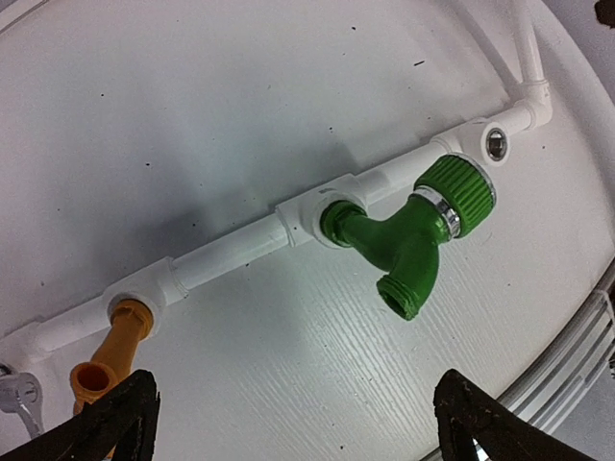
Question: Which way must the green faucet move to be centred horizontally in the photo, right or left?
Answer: Left.

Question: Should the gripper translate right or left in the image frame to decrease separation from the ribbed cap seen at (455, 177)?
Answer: Right.

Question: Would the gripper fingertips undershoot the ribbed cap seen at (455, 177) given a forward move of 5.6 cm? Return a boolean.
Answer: True

